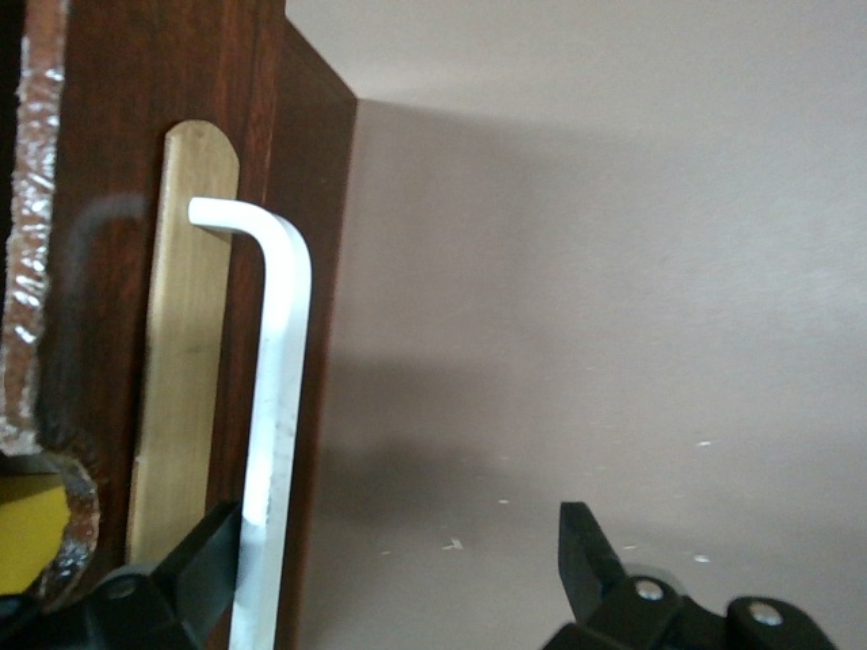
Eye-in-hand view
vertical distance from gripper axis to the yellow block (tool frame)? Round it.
2 cm up
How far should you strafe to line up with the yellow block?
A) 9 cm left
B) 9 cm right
A
